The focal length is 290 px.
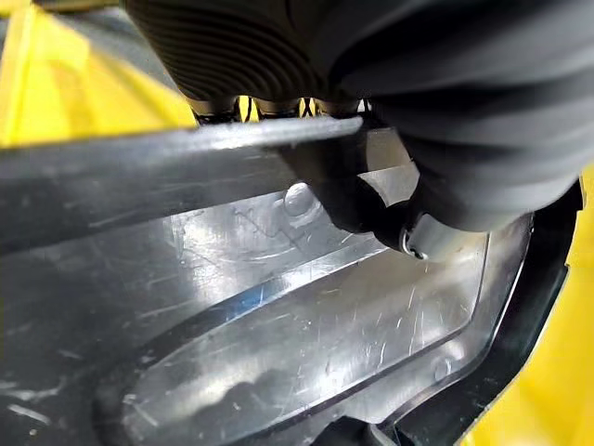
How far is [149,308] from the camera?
3.54 inches

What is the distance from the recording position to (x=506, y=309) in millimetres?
234

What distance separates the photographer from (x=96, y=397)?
90 millimetres

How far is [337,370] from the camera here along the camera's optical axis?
0.140 meters

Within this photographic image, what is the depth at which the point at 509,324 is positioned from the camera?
0.234 m

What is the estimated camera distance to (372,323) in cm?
14.4

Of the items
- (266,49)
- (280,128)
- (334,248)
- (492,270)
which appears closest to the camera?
(266,49)

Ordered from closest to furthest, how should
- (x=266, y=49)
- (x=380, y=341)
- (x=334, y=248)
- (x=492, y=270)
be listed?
(x=266, y=49) < (x=334, y=248) < (x=380, y=341) < (x=492, y=270)

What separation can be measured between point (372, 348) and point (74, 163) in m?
0.141

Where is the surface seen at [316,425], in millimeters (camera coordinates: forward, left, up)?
(137, -6, -87)

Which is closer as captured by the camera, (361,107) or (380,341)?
(361,107)

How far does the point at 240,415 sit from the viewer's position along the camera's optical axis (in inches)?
4.68

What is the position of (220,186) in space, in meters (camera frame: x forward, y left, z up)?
(0.084, 0.024, 0.015)

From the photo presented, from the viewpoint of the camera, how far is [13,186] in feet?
0.206

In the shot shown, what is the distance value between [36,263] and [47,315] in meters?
0.015

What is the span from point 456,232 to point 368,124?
4.4 centimetres

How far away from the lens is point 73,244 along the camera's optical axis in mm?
74

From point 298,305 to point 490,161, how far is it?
84mm

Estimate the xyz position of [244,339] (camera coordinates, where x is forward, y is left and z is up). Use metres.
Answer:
(0.111, 0.022, -0.038)

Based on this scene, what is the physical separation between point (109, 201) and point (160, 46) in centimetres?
3.9

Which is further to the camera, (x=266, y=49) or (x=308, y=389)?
(x=308, y=389)

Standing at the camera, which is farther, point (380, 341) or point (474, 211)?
point (380, 341)

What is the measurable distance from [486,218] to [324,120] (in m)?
0.053
